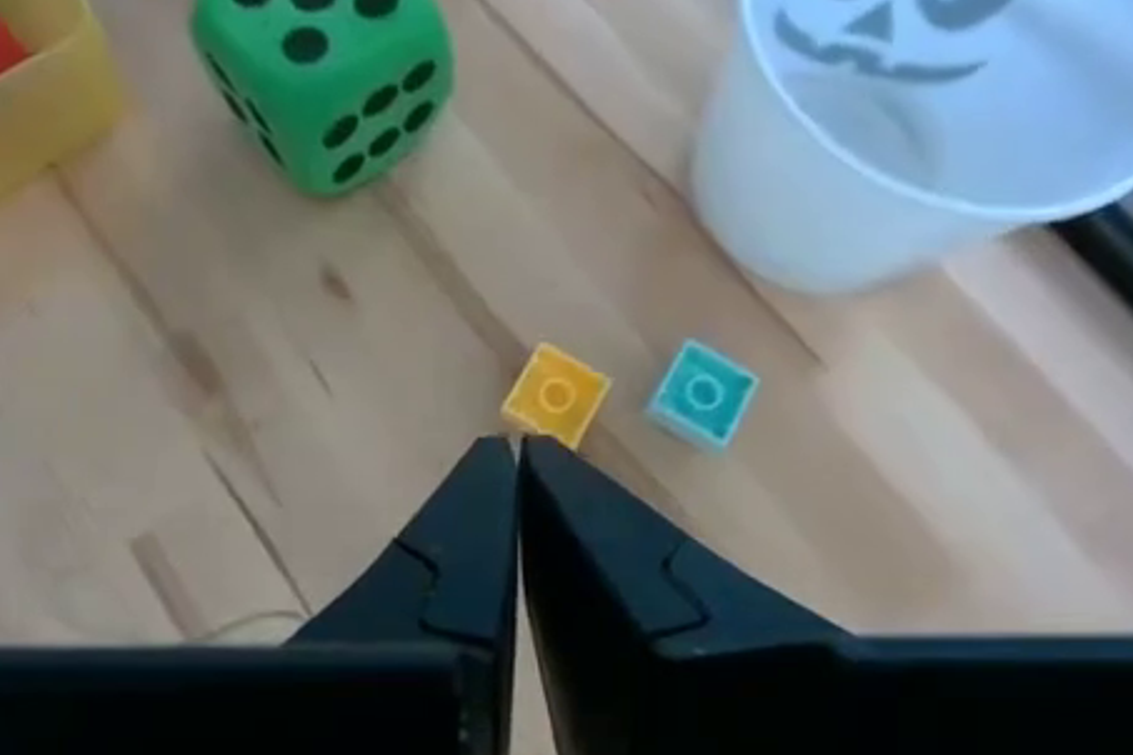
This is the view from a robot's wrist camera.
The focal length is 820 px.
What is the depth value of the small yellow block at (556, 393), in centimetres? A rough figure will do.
32

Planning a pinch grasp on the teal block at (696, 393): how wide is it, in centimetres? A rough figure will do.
3

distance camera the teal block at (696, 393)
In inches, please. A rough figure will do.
13

